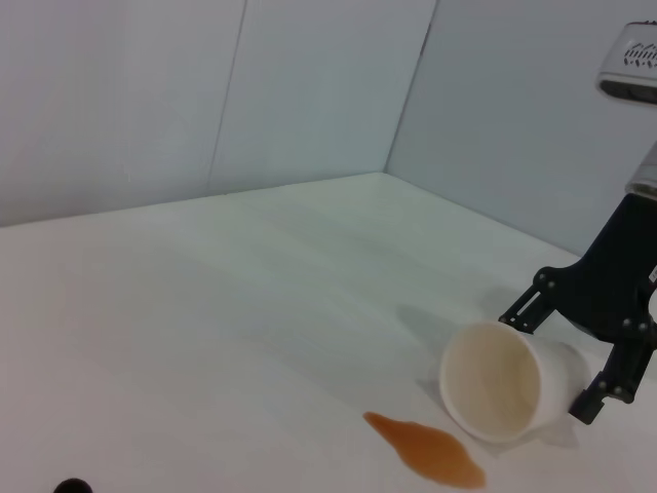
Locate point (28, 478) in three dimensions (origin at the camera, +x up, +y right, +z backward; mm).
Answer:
(-96, -123, -264)

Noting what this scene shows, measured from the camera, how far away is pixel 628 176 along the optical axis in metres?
0.801

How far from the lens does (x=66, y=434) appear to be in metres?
0.292

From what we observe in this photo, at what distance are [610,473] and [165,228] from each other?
1.241 feet

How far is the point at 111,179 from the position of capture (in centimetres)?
54.5

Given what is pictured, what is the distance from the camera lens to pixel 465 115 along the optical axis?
0.894 meters

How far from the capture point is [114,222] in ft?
1.684

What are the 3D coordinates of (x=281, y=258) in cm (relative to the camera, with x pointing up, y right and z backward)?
(-0.8, -3.5, -55.2)

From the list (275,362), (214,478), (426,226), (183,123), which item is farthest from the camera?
(426,226)

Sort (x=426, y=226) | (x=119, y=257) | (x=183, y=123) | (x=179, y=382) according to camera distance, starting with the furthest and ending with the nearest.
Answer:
1. (x=426, y=226)
2. (x=183, y=123)
3. (x=119, y=257)
4. (x=179, y=382)

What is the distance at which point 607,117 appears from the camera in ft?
2.622

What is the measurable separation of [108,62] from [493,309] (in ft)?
1.312

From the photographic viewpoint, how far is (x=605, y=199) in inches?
32.41

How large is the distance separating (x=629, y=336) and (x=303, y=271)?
26.2cm

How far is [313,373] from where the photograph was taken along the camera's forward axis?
400mm

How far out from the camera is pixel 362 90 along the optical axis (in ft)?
2.689

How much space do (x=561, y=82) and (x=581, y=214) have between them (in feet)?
0.574

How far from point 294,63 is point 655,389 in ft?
1.544

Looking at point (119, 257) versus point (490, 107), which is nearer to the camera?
point (119, 257)

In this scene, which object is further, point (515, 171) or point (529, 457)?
point (515, 171)

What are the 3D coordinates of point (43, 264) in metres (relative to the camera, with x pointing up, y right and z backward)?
(-0.010, -0.186, -0.422)

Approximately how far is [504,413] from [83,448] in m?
0.257

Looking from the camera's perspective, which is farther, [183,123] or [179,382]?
[183,123]
